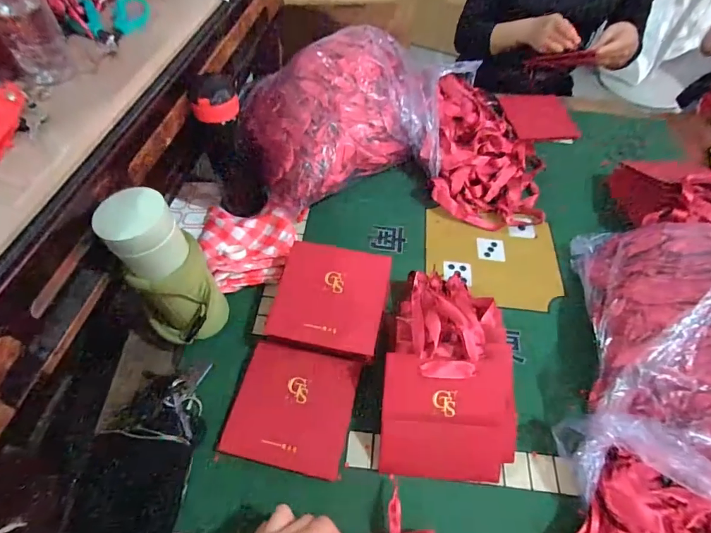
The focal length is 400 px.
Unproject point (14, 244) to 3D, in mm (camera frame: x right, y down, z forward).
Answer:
(-275, -17, 325)

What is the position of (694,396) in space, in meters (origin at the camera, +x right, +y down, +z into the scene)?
(0.359, 0.138, 0.427)

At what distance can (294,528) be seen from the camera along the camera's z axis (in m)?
0.360

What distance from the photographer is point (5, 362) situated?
0.326 meters

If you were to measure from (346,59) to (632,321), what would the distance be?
560 millimetres

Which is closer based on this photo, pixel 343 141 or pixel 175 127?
pixel 175 127

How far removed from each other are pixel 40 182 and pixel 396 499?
461mm

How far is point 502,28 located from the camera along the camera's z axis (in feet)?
2.918

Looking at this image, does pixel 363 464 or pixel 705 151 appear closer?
pixel 363 464

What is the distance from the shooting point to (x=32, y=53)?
0.418 m

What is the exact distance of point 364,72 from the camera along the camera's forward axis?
2.155ft

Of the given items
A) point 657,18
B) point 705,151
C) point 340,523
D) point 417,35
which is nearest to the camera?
point 340,523

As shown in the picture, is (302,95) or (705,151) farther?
(705,151)

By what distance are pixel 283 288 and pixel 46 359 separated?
10.02 inches

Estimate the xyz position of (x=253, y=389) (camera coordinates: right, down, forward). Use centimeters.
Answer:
(-12.5, 15.1, 49.4)

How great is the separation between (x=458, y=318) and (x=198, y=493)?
14.06 inches

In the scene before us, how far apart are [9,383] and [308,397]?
0.286 m

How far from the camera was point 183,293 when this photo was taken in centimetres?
45.3

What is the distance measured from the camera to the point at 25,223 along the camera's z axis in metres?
0.335

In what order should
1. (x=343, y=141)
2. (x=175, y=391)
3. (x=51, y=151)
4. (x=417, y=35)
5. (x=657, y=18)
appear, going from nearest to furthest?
(x=51, y=151), (x=175, y=391), (x=343, y=141), (x=417, y=35), (x=657, y=18)

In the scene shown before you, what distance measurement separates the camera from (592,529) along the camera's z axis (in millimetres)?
421

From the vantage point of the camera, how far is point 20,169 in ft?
1.158

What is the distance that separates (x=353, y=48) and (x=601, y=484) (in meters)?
0.682
